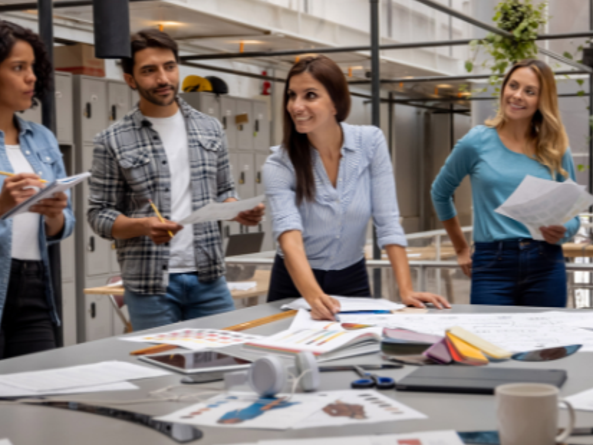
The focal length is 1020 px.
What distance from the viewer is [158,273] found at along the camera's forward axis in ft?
10.7

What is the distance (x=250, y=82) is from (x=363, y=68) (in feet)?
4.80

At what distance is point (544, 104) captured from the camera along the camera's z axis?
3.60 metres

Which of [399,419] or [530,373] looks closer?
[399,419]

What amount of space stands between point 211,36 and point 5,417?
8574 millimetres

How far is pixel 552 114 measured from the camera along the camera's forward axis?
3.63 m

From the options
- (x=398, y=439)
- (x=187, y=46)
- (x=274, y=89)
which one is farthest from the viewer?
(x=274, y=89)

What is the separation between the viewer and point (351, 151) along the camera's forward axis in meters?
3.30

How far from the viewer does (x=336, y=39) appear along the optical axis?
37.4 feet

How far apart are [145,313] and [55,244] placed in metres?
0.48

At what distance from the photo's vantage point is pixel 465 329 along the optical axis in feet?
7.96

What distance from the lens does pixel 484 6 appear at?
37.1ft

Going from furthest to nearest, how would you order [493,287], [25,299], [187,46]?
[187,46] → [493,287] → [25,299]

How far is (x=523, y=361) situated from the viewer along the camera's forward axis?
6.93 ft

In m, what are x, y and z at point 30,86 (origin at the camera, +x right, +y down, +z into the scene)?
(-0.72, -0.37, 2.90)

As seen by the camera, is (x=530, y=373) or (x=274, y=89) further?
(x=274, y=89)

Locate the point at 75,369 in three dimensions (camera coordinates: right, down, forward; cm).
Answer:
(-45, 30, 212)

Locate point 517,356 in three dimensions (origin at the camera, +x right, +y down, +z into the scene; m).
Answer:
(0.47, 0.29, 2.14)

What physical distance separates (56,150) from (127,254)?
0.42m

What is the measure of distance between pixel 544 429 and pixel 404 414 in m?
0.34

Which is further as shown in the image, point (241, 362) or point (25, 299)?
point (25, 299)

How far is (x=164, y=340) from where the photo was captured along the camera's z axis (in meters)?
2.48

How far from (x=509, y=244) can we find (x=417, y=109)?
15.4 metres
